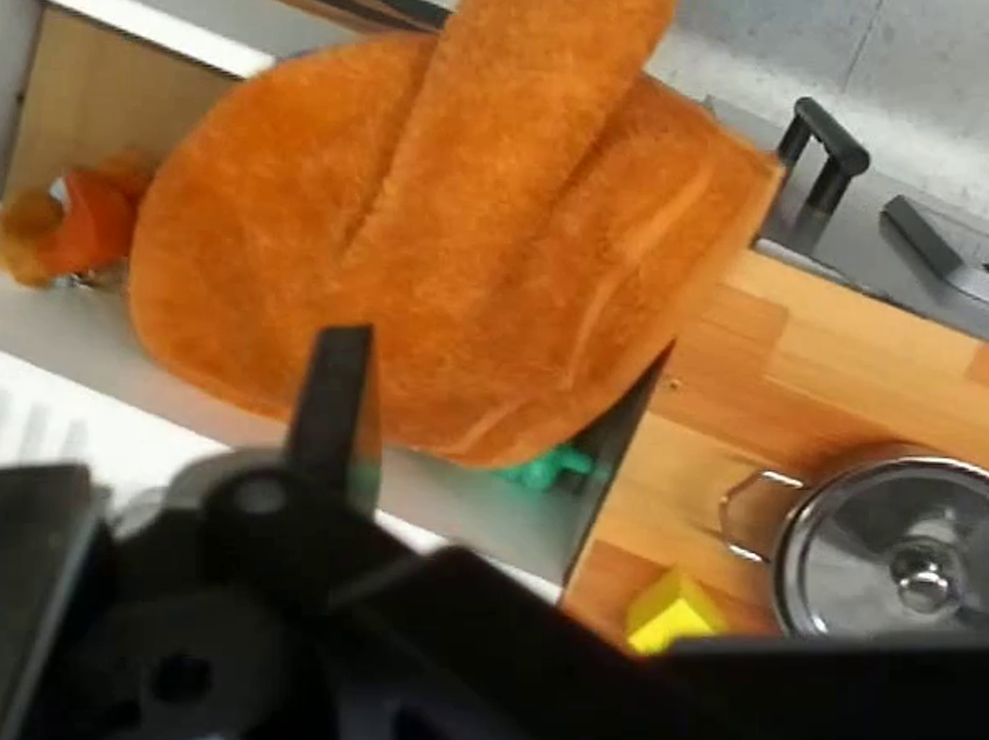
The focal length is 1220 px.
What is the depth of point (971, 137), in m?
1.121
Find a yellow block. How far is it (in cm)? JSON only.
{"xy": [674, 612], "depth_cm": 49.7}
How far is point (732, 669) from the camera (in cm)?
9.4
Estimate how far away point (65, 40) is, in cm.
58.5
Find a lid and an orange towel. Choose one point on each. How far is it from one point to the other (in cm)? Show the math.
Lid: pixel (919, 554), depth ≈ 49.3 cm
Orange towel: pixel (459, 187), depth ≈ 46.1 cm
Difference across the image ≈ 23.5 cm
Depth difference = 49.3 - 46.1 = 3.2 cm
Total distance = √(difference across the image² + depth difference²) = √(23.5² + 3.2²) = 23.7 cm
